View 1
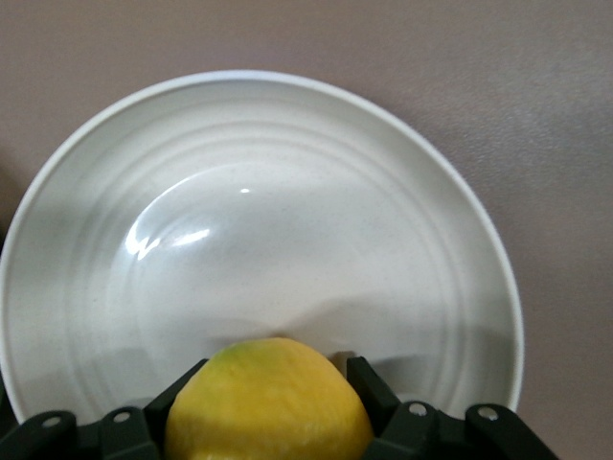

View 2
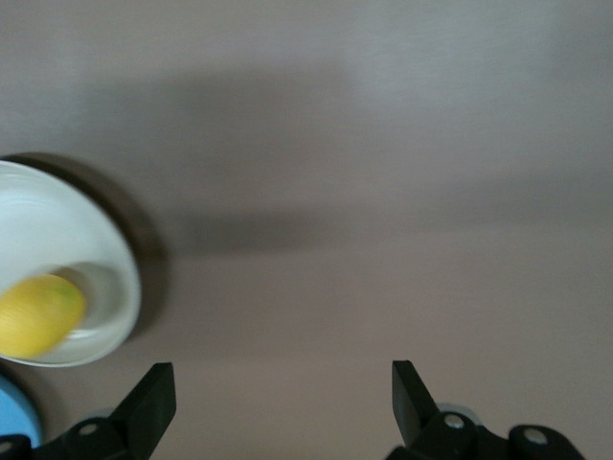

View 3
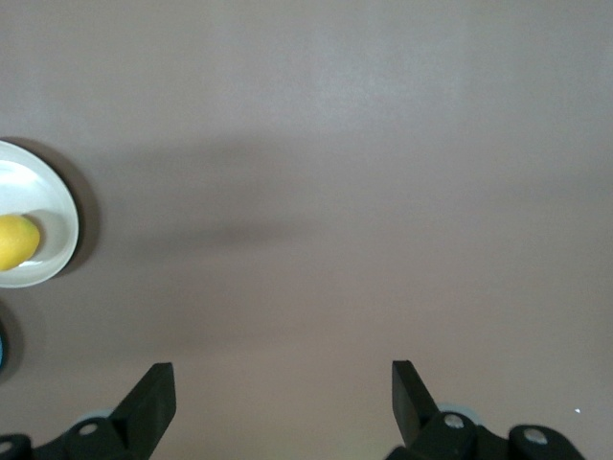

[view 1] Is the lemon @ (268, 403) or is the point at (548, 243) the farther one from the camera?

The point at (548, 243)

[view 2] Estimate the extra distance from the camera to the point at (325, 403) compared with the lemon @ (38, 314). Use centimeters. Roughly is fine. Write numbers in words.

Ten centimetres

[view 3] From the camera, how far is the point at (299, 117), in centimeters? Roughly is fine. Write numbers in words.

Forty-nine centimetres

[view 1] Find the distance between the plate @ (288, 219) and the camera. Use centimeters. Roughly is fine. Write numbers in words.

Sixteen centimetres

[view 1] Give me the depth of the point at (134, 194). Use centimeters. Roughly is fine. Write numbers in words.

Fifteen centimetres

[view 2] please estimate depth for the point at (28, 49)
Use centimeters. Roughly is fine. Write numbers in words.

Twenty-seven centimetres

